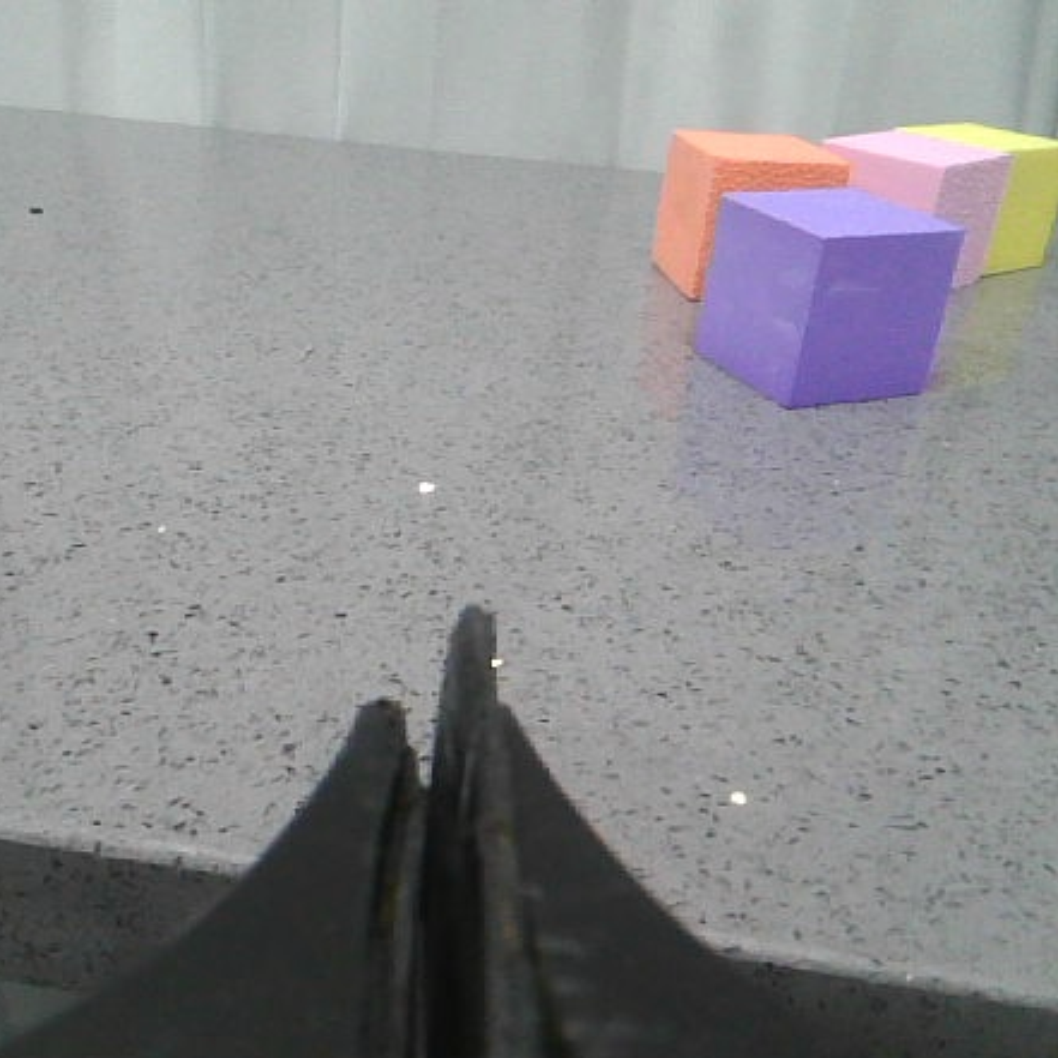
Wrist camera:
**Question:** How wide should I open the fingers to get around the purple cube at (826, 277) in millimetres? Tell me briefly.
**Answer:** About 81 millimetres across.

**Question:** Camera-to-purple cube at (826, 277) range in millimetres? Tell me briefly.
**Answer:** 384 millimetres.

